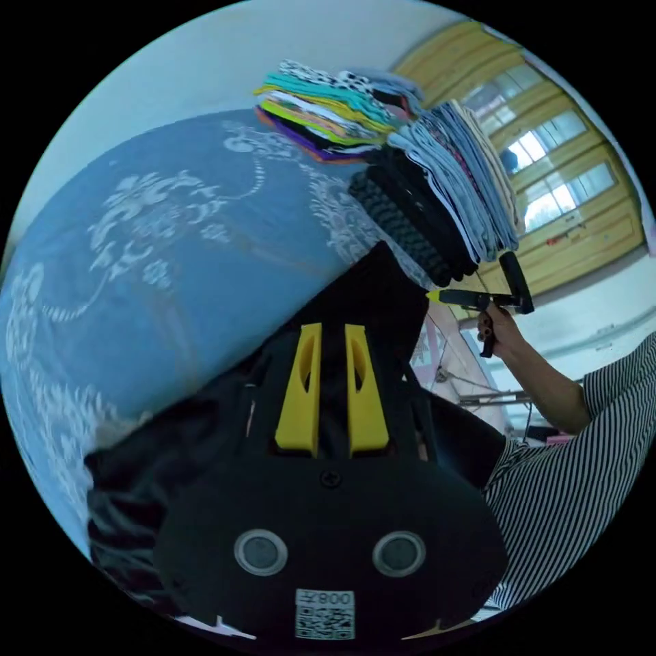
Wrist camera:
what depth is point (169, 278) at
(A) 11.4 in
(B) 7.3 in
(A)
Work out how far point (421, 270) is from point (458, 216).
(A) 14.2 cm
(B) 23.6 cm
(B)
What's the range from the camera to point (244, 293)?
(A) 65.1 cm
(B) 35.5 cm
(B)
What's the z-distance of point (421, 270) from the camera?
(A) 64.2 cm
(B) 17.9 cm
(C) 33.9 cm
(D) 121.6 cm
(A)
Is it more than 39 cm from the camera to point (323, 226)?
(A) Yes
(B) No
(A)
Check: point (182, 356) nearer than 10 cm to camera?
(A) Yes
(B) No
(B)
